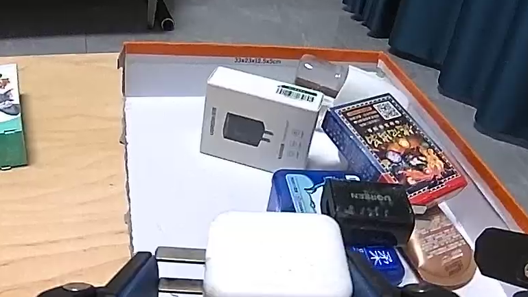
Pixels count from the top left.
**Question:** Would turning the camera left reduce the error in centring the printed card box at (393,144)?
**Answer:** no

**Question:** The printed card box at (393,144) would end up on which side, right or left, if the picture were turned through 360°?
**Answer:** right

